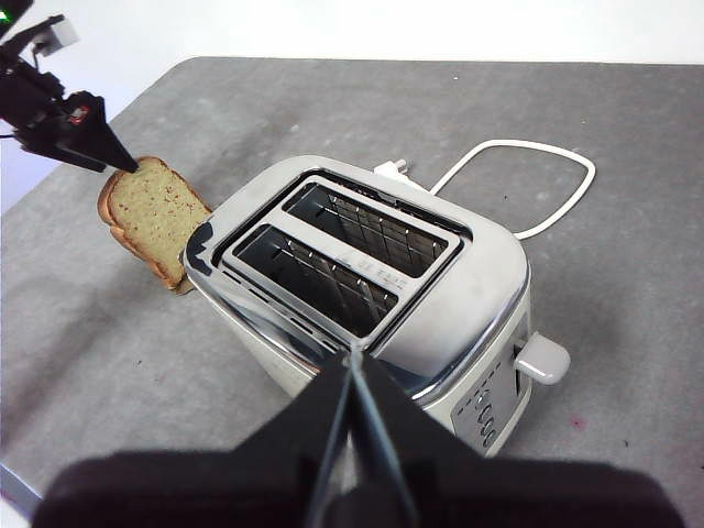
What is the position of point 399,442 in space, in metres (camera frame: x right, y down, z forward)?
(0.007, 0.030, 0.084)

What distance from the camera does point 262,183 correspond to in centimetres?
41.9

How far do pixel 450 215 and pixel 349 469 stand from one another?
0.240 m

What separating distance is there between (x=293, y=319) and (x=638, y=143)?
498 millimetres

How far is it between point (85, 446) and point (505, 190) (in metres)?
0.544

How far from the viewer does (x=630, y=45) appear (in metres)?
0.677

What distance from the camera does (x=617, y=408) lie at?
0.409 metres

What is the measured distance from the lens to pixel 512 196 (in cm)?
59.0

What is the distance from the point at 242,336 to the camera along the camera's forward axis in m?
0.390

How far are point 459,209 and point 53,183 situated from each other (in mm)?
831

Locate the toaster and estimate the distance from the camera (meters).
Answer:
(363,276), 0.322 meters

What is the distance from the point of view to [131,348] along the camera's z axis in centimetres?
58.9

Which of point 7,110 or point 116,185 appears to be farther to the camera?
point 116,185

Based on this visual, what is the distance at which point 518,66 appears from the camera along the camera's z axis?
75.6 centimetres

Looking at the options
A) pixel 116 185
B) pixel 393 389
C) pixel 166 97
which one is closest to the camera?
pixel 393 389

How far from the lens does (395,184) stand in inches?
14.72

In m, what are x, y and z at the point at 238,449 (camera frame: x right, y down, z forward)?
(-0.018, 0.028, 0.074)

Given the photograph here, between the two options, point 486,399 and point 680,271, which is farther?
point 680,271
